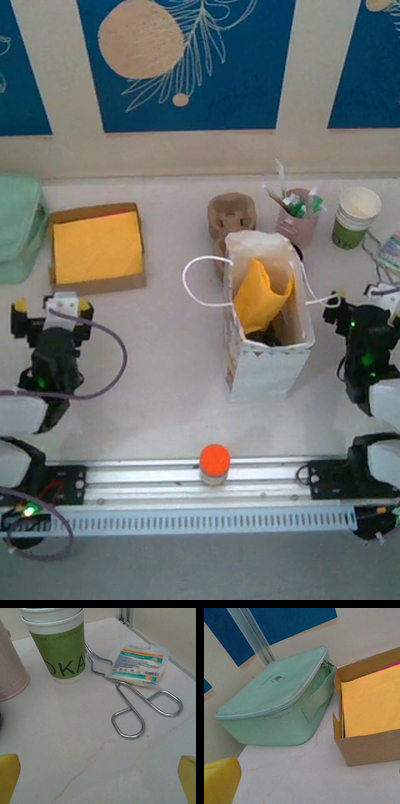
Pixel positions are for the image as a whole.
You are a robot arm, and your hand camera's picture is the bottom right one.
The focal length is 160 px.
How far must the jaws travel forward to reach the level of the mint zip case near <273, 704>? That'd be 171 mm.
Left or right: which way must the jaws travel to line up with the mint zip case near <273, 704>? Confirmed: left.
